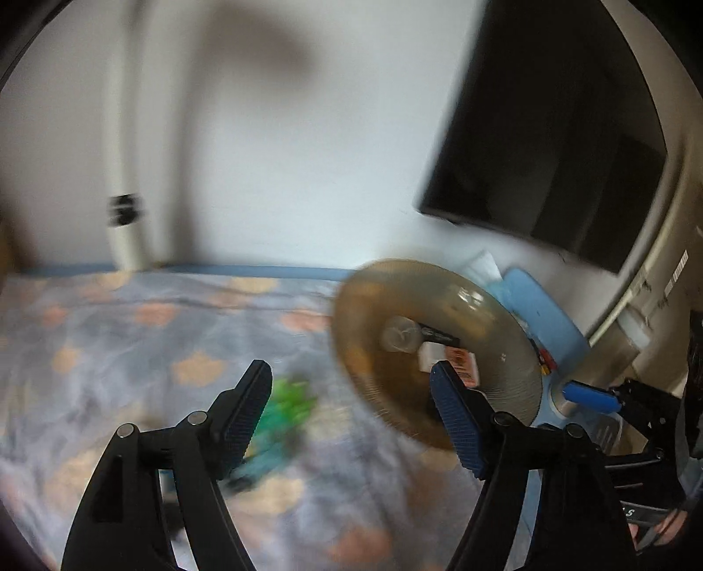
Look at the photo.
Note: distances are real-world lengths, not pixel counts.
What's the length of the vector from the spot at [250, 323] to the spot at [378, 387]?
6.5 inches.
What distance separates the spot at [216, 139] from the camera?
10.2 inches.
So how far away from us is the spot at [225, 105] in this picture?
9.2 inches.
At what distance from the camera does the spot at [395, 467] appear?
8.5 inches.
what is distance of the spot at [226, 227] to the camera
13.5 inches.
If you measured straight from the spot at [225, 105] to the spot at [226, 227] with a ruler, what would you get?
6.7 inches.
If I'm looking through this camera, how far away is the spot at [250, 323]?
12.1 inches.
